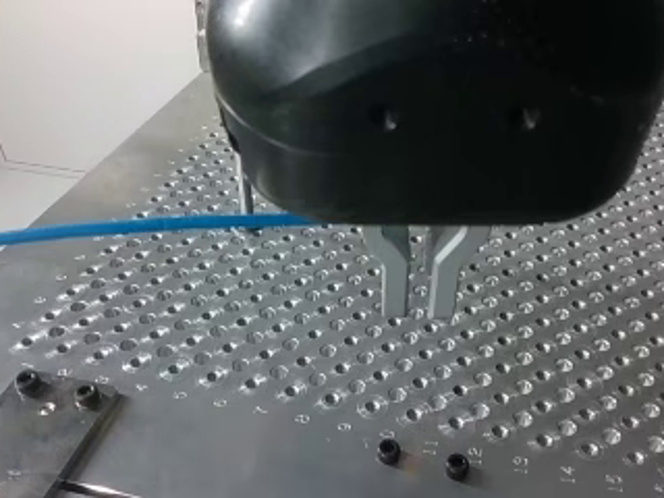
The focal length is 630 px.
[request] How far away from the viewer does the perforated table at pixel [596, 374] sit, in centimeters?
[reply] 31.3 cm or so.
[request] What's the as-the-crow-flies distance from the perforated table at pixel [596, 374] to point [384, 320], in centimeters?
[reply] I get 11.2 cm.
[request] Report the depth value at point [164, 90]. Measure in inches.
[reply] I'd estimate 60.9 in.
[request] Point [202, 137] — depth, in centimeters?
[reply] Estimated at 51.1 cm.
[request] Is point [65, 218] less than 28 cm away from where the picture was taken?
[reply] Nope.
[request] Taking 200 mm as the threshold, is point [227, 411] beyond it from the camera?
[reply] Yep.
